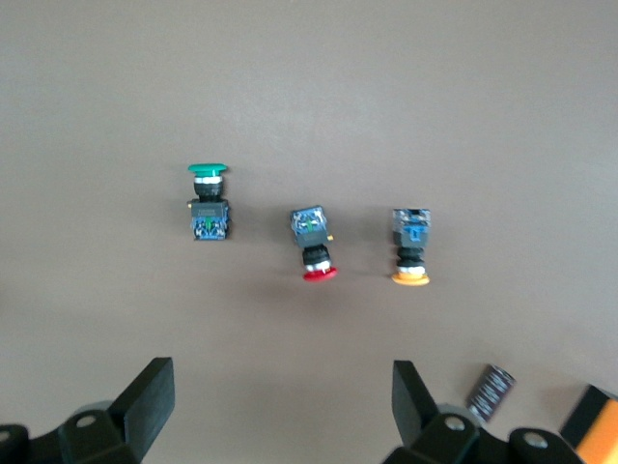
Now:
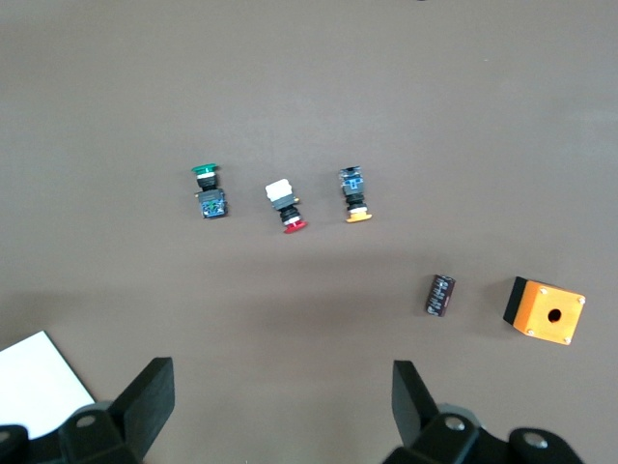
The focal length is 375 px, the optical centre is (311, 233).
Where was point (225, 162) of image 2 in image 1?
[238, 164]
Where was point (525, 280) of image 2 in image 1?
[605, 397]
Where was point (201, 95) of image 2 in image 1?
[221, 60]
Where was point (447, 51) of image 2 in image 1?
[580, 71]
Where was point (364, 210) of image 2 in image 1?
[421, 271]
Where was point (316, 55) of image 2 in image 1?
[398, 37]
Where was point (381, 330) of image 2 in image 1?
hidden
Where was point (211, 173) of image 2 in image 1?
[217, 178]
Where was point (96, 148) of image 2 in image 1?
[52, 106]
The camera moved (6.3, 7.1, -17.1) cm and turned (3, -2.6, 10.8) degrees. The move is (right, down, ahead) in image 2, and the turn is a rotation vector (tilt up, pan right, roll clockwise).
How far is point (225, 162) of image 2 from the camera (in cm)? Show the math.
Match in image 1: (238, 164)
Lens distortion: small
Corrected for the turn = (238, 164) rotated by (-3, 2.6, -10.8) degrees = (246, 198)
Shift in y = 198 - 162 = 36 px
Pixels from centre = 198 - 233 = -35 px
Depth = (focal length × move down - pixels from centre × move ahead) / shift = (375 × 7.1 - (-35) × (-17.1)) / 36 = (2662.5 - 598.5) / 36 = 2064 / 36 = 57.3 cm
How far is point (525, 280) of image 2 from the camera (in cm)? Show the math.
Match in image 1: (605, 397)
Lens distortion: small
Corrected for the turn = (605, 397) rotated by (-3, 2.6, -10.8) degrees = (670, 364)
Shift in x = 670 - 525 = 145 px
Pixels from centre = 670 - 311 = 359 px
Depth = (focal length × move right - pixels from centre × move ahead) / shift = (375 × 6.3 - 359 × (-17.1)) / 145 = (2362.5 - (-6138.9)) / 145 = 8501.4 / 145 = 58.6 cm
